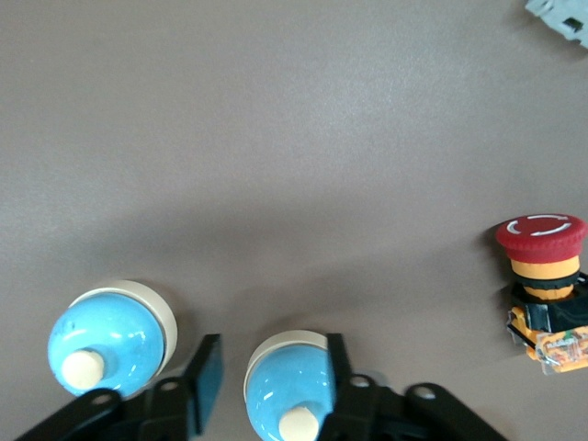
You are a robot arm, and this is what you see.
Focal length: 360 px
the red emergency button seen at column 537, row 238 depth value:
17cm.
sideways and up-down TCP shift to the red emergency button seen at column 537, row 238:
Right by 13cm / up by 5cm.
